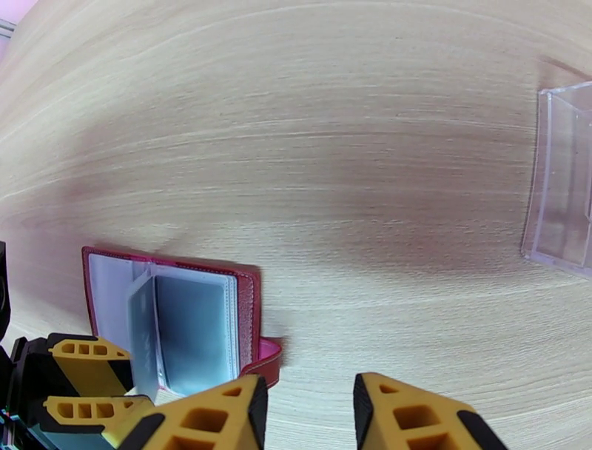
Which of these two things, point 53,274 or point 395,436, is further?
point 53,274

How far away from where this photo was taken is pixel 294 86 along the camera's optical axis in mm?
165

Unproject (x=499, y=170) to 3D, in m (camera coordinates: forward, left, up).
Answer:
(0.144, -0.106, 0.034)

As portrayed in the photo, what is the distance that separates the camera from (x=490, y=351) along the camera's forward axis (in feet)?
0.490

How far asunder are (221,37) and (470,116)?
0.165 meters

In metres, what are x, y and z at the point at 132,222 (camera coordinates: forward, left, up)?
(0.194, 0.124, 0.007)

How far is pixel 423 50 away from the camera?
0.148 m

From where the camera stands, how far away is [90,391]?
138 millimetres

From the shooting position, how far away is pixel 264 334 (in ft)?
0.581

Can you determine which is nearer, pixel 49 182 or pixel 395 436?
pixel 395 436

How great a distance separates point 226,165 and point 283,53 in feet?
0.253

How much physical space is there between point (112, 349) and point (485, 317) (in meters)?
0.223

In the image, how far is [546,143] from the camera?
0.135 metres

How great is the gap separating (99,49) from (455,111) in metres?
0.306

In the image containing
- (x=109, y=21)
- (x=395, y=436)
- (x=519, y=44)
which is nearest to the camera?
(x=395, y=436)

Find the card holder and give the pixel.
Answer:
[194,332]

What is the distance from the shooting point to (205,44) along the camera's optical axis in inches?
6.93

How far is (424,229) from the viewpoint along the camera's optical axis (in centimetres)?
15.5
